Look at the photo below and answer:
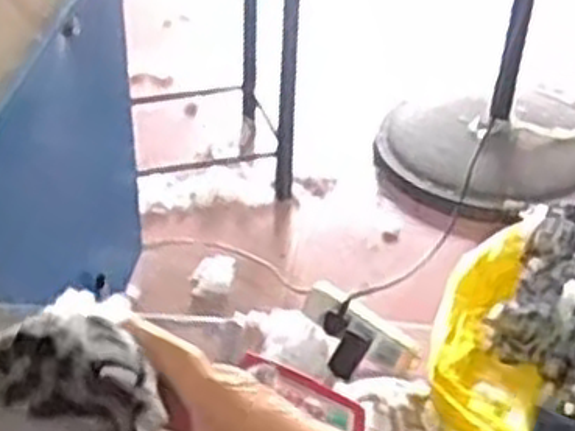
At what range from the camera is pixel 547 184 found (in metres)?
1.760

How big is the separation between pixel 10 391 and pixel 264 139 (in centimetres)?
136.3

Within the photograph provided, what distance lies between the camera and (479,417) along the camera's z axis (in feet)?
3.536

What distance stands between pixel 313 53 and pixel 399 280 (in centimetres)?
97.5

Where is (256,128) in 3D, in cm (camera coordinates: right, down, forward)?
(-5.5, -15.3, 181.1)

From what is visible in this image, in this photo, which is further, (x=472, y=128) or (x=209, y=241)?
(x=472, y=128)

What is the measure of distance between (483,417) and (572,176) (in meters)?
0.796

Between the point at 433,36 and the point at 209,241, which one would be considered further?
the point at 433,36

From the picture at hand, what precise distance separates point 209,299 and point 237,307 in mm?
45

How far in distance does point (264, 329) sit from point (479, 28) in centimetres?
108.6

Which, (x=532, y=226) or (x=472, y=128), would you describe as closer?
(x=532, y=226)

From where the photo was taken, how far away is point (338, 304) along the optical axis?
141.3 centimetres

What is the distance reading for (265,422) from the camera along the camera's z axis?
46.7cm

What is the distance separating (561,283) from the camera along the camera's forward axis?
54.14 inches

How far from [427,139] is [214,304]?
515mm

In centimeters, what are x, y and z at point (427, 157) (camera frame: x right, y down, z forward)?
(24.2, -9.9, 178.1)

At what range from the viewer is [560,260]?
1415 mm

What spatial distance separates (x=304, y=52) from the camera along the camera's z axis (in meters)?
2.440

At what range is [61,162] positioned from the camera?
50.95 inches

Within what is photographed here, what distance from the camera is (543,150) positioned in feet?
5.815

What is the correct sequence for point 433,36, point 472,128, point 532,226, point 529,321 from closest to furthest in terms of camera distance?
1. point 529,321
2. point 532,226
3. point 472,128
4. point 433,36

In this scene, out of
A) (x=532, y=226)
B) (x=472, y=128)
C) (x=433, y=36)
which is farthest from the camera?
(x=433, y=36)

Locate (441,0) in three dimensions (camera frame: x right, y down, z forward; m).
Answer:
(0.331, -0.460, 2.232)
